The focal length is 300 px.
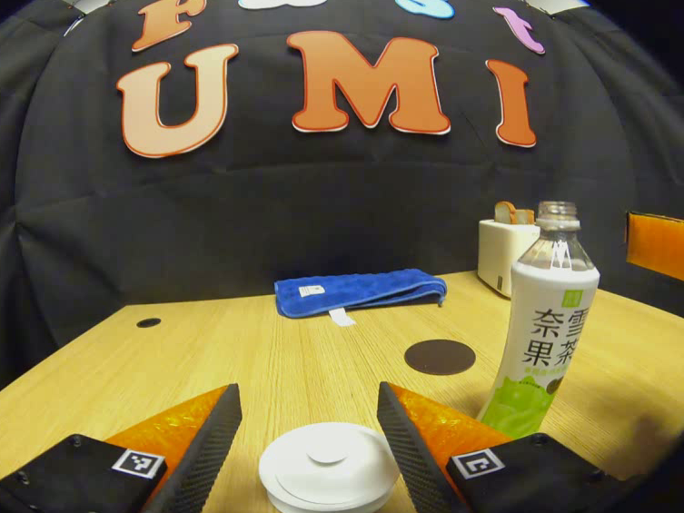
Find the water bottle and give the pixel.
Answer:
(546, 328)

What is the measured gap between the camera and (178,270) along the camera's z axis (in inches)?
24.70

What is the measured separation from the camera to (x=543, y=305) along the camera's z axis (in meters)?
0.132

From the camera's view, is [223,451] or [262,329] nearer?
[223,451]

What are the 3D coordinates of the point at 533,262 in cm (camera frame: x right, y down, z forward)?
(11.4, 0.3, 14.4)

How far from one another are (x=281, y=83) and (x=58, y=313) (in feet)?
2.943

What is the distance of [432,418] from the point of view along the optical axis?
102mm

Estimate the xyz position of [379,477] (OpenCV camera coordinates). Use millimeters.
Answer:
(27, 139, 117)

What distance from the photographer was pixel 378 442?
0.480 feet

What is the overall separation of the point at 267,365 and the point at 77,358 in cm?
35.4

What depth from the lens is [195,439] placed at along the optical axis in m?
0.076

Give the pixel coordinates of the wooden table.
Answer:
(198, 363)

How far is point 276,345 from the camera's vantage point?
0.441 meters

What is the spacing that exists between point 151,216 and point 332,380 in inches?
22.62

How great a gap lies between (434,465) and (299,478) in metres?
0.100

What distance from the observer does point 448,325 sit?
1.502 ft

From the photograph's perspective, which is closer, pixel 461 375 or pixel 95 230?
pixel 461 375

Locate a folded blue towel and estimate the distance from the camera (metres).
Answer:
(361, 290), 0.608 metres

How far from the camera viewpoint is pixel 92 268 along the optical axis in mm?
544

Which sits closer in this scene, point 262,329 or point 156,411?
point 156,411
